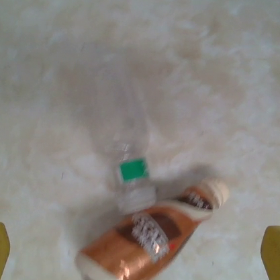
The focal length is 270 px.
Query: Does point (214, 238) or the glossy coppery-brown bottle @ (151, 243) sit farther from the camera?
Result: point (214, 238)
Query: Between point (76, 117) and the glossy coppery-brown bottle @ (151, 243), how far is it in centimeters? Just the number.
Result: 16.8
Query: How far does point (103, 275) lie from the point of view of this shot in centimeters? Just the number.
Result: 20.9
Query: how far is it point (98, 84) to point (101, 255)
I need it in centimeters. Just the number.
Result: 20.0
